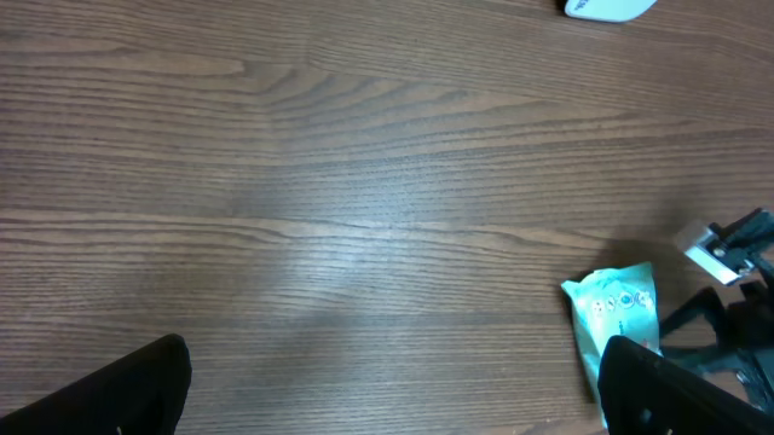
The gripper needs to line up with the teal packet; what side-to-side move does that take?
right 19.0cm

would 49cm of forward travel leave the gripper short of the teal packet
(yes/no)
no

